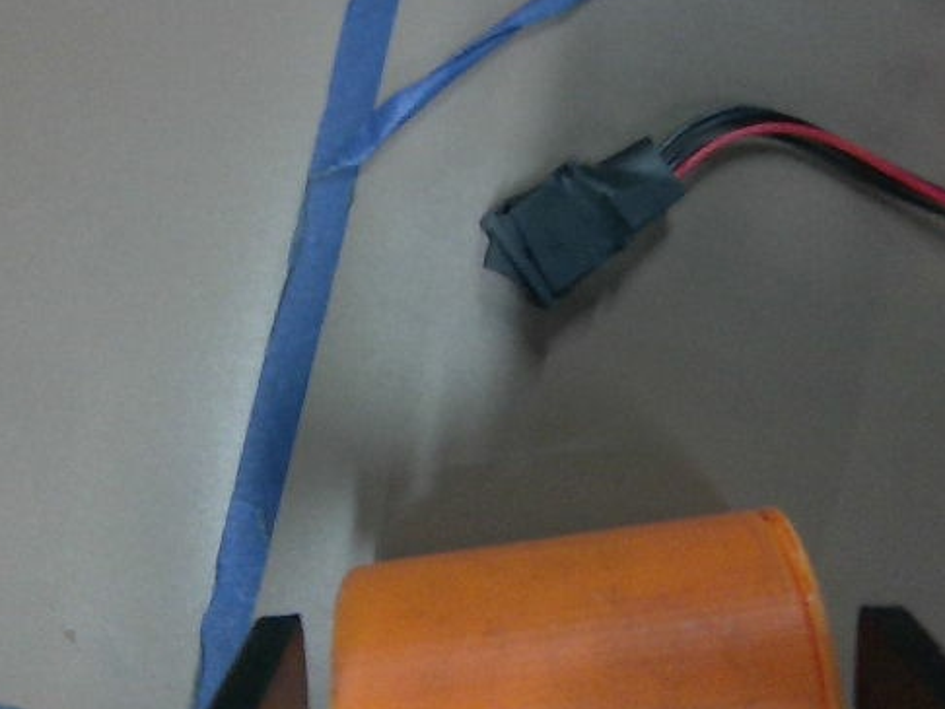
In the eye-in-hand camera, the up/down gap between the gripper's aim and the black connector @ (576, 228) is 0.071 meters up.
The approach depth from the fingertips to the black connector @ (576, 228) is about 0.014 meters.
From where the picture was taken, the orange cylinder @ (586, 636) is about 0.145 meters away.
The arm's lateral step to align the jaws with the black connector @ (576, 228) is 0.001 meters right.
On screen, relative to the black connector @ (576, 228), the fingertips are lower.
